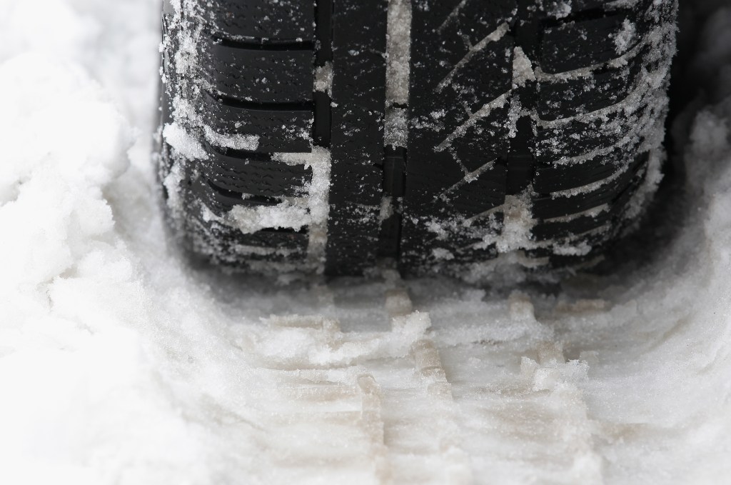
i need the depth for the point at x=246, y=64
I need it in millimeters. Estimated at 475 millimeters.
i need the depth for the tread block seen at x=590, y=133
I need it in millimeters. Estimated at 497 millimeters.
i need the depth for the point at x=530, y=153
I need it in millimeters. Estimated at 497 millimeters.
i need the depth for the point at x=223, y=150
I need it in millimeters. Estimated at 503 millimeters.
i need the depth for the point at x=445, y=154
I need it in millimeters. Estimated at 495 millimeters.
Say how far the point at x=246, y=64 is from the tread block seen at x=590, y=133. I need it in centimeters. The distance is about 13.6 centimeters.
